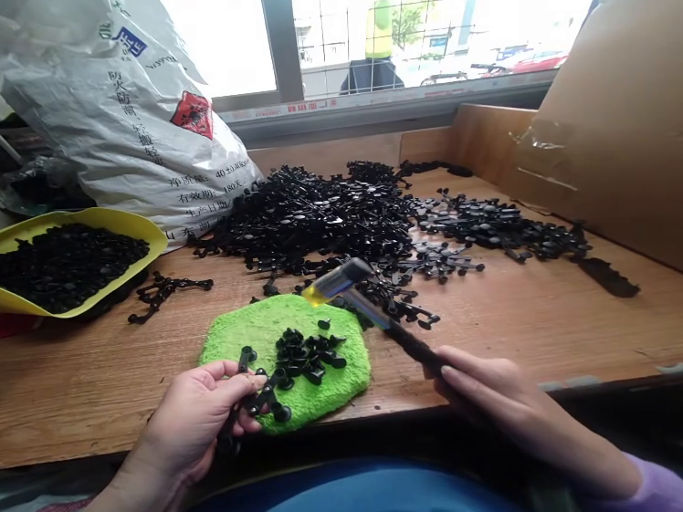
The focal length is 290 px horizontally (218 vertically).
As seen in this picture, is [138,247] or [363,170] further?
[363,170]

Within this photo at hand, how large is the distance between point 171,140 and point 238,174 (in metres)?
0.144

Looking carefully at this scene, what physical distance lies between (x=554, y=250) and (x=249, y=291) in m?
0.461

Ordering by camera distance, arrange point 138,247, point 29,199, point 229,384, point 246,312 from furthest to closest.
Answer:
1. point 29,199
2. point 138,247
3. point 246,312
4. point 229,384

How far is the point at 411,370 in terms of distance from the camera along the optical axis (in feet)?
1.059

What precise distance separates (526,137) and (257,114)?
61.8 centimetres

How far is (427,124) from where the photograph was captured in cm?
86.0

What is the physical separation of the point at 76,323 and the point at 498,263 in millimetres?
664

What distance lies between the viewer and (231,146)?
54.8 centimetres

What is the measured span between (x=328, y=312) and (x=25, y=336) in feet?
1.478

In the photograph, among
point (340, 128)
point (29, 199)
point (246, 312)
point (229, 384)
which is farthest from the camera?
point (340, 128)

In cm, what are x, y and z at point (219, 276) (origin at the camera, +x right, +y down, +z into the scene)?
(-21.4, 4.7, 46.7)

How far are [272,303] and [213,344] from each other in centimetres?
9.5

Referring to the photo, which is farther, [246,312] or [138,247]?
[138,247]

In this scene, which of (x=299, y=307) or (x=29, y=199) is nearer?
(x=299, y=307)

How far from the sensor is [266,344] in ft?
1.042

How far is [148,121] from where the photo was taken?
1.375ft

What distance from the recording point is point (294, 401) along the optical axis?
0.857 feet

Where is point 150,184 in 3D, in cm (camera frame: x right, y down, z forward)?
(-33.6, -16.6, 45.0)

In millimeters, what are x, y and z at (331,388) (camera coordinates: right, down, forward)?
(-13, 166, 274)

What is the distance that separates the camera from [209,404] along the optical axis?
20.1cm

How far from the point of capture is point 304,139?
92.1 cm

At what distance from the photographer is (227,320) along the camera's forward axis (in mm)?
346
